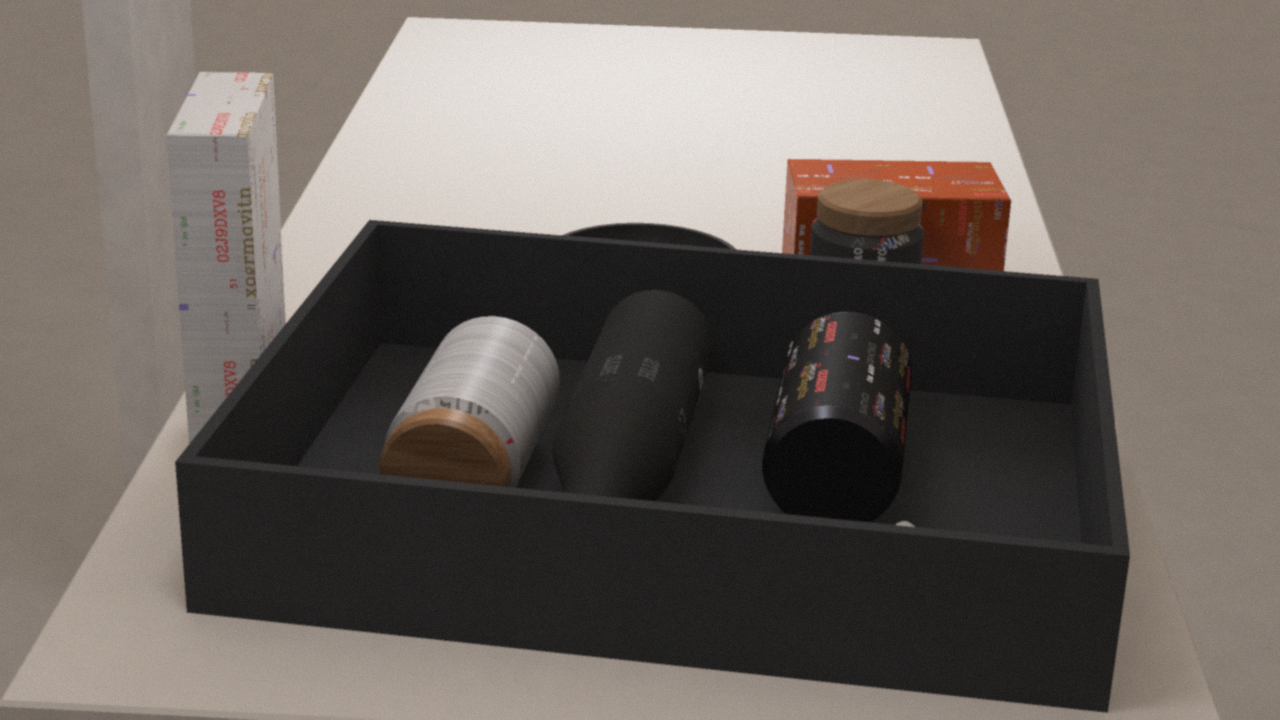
Q: what depth is the box @ [225, 233] at
Give it in centimetres. Answer in JSON.
A: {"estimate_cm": 96.0}
Q: Estimate the camera's range to the can @ [839, 420]. Give it in centimetres. Answer in JSON.
A: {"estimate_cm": 95.7}
Q: What's the distance to the spot at pixel [897, 408] from the camera position in centimetres? Answer in JSON.
A: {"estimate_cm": 99.4}
Q: Which one is closer up, the spot at pixel [579, 37] or the spot at pixel [730, 329]? Answer in JSON.
A: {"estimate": "spot at pixel [730, 329]"}
Q: Please give distance of the box @ [225, 233] from the can @ [839, 420]. Give it in centimetres. Answer in JSON.
A: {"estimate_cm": 29.9}
Q: I'd like the distance from the camera to the jar @ [475, 407]. Give it in centimetres. Answer in JSON.
A: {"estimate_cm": 95.7}
Q: Work out how far the jar @ [475, 407] is from the spot at pixel [198, 169]. Give it in centimetres. Answer in JSON.
A: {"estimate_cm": 16.8}
Q: Work out which of the spot at pixel [980, 458] and the spot at pixel [220, 9] is closer to the camera. Answer in JSON.
A: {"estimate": "spot at pixel [980, 458]"}
